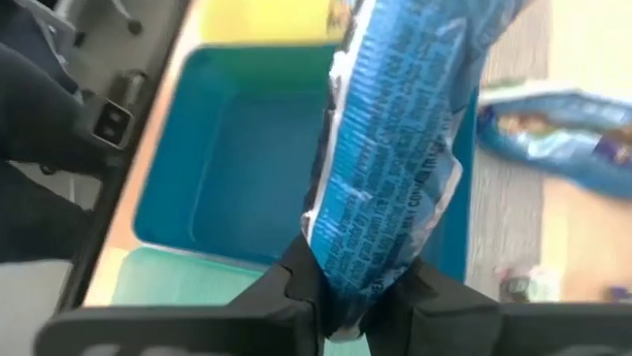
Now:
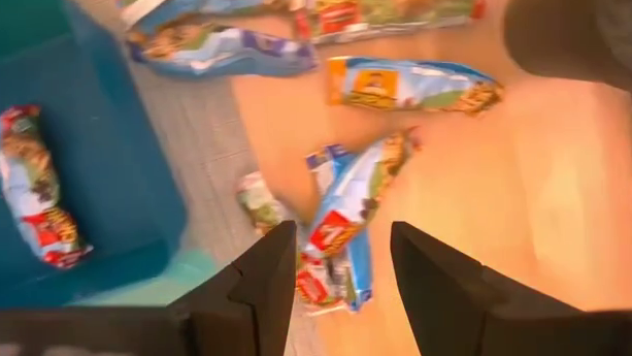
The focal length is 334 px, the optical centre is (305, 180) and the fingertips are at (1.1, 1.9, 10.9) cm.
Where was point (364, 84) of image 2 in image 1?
out of view
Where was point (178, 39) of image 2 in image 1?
[523, 125]
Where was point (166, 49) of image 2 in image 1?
[512, 127]
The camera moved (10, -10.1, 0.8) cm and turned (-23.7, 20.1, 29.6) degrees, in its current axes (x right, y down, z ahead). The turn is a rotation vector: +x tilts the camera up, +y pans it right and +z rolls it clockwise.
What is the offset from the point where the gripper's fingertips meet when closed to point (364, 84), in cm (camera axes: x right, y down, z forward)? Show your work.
In image 1: out of view, so can't triangulate
Estimated depth ≈ 23.2 cm
Right of the camera = (x − centre x) × depth ÷ focal length = (364 − 305) × 23.2 ÷ 334 = 4.1 cm
Down from the camera = (y − centre y) × depth ÷ focal length = (84 − 180) × 23.2 ÷ 334 = -6.7 cm
Offset = (right, down, depth) − fingertips = (4.1, -6.7, 23.2) − (1.1, 1.9, 10.9) = (3.0, -8.6, 12.3) cm
Would closing now pinch that exact spot? no
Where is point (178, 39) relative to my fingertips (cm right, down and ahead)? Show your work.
In image 1: (523, 125)
Lens distortion: small
Without the rotation = (523, 125) rotated by (23.7, -20.1, -29.6) degrees = (321, -99)
Shift in x = 321 − 178 = 143 px
Pixels from centre = 321 − 305 = 16 px
Depth = (focal length × move right − pixels from centre × move ahead) ÷ shift = (334 × 10 − 16 × 0.8) ÷ 143 = (3340 − 12.8) ÷ 143 = 3327.2 ÷ 143 = 23.3 cm
Right of the camera = (x − centre x) × depth ÷ focal length = (178 − 305) × 23.3 ÷ 334 = -8.9 cm
Down from the camera = (y − centre y) × depth ÷ focal length = (39 − 180) × 23.3 ÷ 334 = -9.8 cm
Offset = (right, down, depth) − fingertips = (-8.9, -9.8, 23.3) − (1.1, 1.9, 10.9) = (-10.0, -11.7, 12.4) cm
Would closing now pinch that exact spot? no
